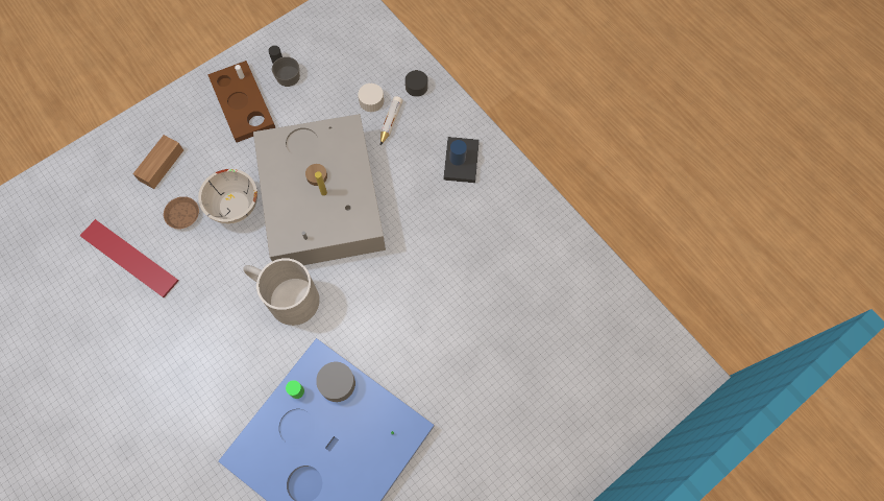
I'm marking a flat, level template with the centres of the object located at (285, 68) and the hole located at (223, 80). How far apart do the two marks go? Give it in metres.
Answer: 0.102 m.
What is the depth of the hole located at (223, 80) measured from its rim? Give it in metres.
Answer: 0.009 m.
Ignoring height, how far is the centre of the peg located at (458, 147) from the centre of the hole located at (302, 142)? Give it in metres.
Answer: 0.237 m.
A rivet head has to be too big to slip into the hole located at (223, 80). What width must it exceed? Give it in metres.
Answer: 0.023 m.
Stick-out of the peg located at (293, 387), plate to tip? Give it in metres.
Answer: 0.030 m.
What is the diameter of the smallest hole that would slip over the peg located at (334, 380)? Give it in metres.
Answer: 0.050 m.
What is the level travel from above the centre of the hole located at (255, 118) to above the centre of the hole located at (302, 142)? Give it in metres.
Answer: 0.109 m.
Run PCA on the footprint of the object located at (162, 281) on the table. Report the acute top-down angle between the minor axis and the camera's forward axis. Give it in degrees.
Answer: 35 deg.
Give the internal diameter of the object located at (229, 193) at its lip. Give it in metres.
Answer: 0.078 m.
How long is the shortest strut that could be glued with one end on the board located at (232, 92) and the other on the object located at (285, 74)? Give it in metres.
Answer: 0.031 m.
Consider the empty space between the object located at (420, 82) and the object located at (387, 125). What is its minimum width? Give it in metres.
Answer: 0.019 m.
